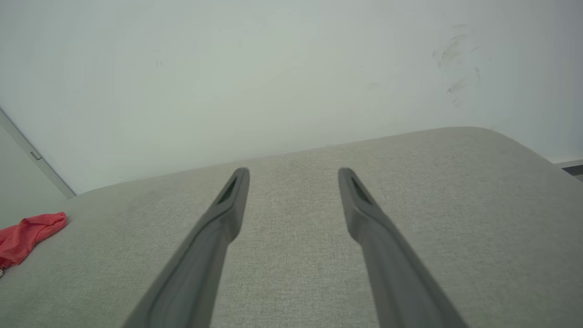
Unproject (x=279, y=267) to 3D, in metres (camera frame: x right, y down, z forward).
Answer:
(-0.013, 0.122, 0.252)

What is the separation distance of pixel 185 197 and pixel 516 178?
535 millimetres

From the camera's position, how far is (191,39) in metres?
0.565

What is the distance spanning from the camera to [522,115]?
1.936 ft

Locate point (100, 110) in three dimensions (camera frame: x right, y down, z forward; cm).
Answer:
(-60.2, -16.0, 68.3)

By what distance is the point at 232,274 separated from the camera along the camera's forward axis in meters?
0.257

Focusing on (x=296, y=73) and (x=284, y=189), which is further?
(x=296, y=73)

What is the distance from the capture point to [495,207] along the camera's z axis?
259mm

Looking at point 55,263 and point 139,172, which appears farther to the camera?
point 139,172

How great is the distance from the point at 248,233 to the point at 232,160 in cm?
45.7

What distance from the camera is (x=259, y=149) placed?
0.707 metres

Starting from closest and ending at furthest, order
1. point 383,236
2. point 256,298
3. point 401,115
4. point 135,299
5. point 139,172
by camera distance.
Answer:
point 383,236 < point 256,298 < point 135,299 < point 401,115 < point 139,172

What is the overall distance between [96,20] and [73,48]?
125 millimetres

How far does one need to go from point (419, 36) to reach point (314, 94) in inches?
11.21

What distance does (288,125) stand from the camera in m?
0.661

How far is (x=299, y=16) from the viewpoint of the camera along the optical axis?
524mm

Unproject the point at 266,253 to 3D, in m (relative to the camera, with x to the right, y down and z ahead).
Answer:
(-0.029, 0.113, 0.271)

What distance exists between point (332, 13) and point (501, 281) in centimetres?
56.7

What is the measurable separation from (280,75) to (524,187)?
1.734 ft

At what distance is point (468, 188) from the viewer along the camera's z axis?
0.292 metres

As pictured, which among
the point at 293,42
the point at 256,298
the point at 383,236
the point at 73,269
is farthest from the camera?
the point at 293,42

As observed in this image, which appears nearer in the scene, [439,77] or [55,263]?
[55,263]

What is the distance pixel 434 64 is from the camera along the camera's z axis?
54.8 cm
